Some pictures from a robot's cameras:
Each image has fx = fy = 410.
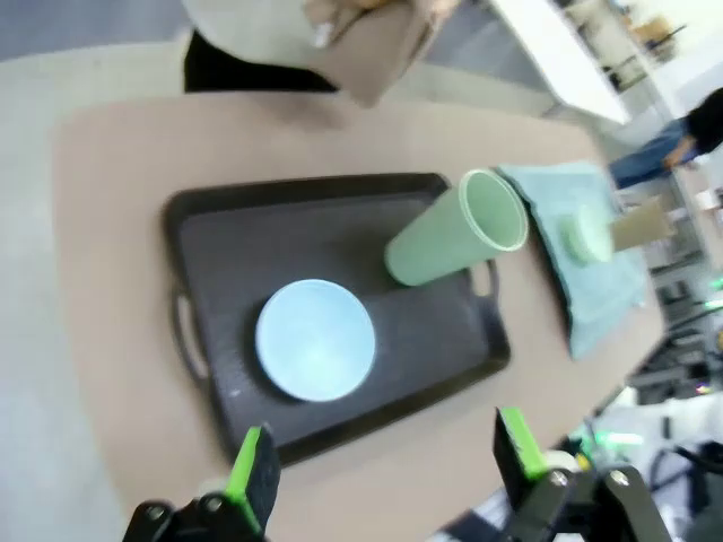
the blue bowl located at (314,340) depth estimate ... 40.0cm
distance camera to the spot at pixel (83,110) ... 37.2cm
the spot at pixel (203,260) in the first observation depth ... 40.9cm
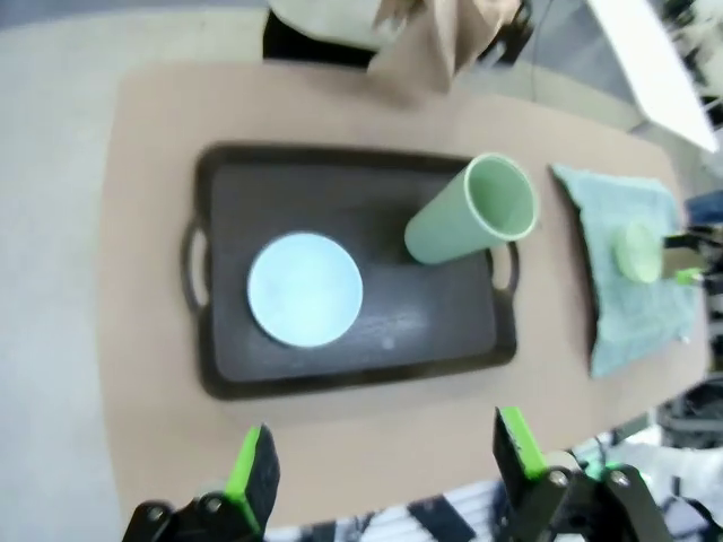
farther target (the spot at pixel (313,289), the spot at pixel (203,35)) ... the spot at pixel (203,35)
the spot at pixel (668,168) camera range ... 82.0cm
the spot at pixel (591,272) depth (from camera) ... 63.3cm
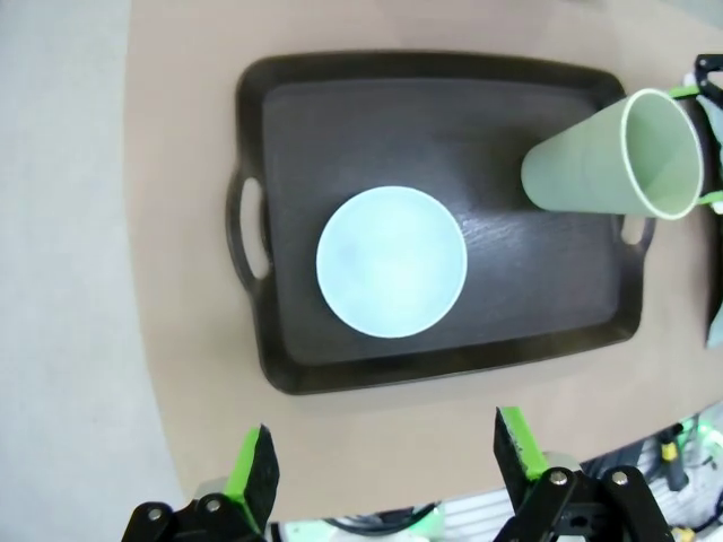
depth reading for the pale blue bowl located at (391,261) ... 32.0cm
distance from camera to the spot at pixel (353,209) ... 31.8cm
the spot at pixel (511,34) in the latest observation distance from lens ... 37.5cm
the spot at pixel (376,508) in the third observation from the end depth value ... 43.1cm
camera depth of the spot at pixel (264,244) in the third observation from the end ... 45.3cm
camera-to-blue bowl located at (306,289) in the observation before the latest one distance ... 41.9cm
